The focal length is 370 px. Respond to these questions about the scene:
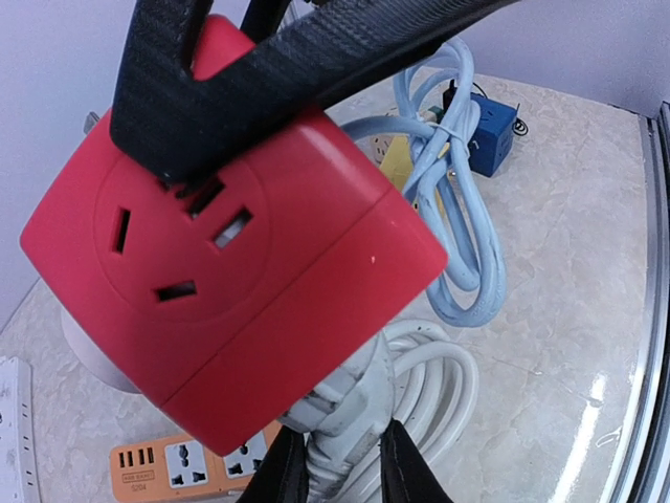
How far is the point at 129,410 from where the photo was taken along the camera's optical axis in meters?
0.29

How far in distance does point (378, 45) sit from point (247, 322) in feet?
0.15

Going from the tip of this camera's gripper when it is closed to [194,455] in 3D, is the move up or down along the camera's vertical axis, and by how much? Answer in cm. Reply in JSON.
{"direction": "down", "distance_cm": 9.6}

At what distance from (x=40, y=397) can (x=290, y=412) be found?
43.9cm

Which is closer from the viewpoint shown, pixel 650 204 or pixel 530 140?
pixel 650 204

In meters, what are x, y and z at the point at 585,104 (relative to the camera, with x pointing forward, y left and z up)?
(0.419, -0.360, 0.213)

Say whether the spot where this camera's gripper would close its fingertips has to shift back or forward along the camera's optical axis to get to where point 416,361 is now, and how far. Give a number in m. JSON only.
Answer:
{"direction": "forward", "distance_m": 0.025}

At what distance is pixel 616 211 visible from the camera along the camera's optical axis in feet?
1.00

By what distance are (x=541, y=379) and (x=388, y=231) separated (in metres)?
0.25

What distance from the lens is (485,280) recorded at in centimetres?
13.9

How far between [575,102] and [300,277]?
55.5 centimetres

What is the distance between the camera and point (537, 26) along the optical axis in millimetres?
440

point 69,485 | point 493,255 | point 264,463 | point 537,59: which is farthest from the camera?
point 537,59

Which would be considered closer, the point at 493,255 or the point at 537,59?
the point at 493,255

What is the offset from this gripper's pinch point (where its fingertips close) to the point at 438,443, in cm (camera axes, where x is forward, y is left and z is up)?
(2.3, -3.5, -1.8)

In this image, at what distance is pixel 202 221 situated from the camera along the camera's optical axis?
0.05m

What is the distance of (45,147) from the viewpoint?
1.314ft

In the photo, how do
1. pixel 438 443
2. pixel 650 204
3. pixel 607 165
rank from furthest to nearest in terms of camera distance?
pixel 607 165
pixel 650 204
pixel 438 443

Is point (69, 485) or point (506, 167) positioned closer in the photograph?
point (69, 485)

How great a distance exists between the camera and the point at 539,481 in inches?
7.59

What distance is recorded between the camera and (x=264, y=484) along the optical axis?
6.3 centimetres

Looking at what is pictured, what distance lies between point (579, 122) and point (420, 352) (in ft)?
1.50

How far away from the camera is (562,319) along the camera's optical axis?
10.21 inches

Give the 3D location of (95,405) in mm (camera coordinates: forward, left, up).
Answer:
(299, 245, -155)

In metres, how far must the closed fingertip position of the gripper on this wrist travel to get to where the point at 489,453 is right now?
0.18

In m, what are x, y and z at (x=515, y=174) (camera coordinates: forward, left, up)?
(0.364, -0.195, 0.085)

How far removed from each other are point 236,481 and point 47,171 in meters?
0.49
